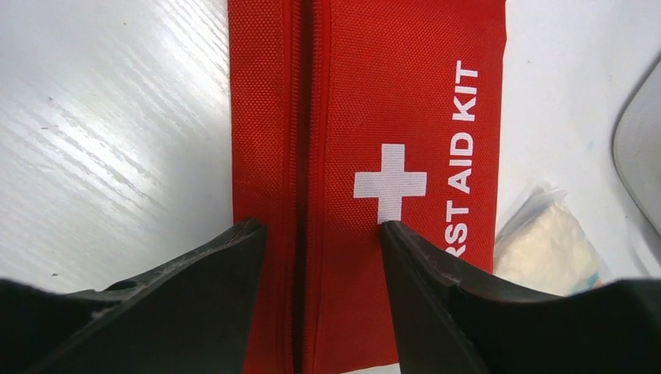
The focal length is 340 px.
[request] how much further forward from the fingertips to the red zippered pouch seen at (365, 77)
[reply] 1.5 inches
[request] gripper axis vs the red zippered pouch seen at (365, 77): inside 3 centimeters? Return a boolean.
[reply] False
